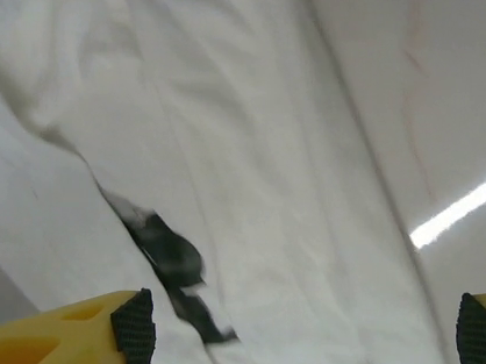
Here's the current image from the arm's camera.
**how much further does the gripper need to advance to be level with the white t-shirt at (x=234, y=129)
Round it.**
0.11 meters

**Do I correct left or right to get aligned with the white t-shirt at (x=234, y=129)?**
left

